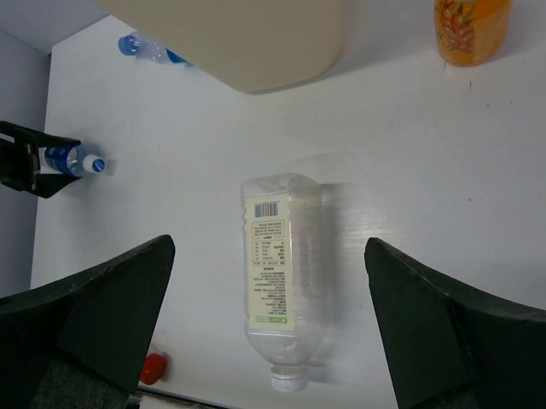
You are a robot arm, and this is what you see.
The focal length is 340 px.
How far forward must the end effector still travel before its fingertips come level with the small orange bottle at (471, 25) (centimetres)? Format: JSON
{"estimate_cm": 22.2}
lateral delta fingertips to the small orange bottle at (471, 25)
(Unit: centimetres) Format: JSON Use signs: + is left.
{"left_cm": -17.0}
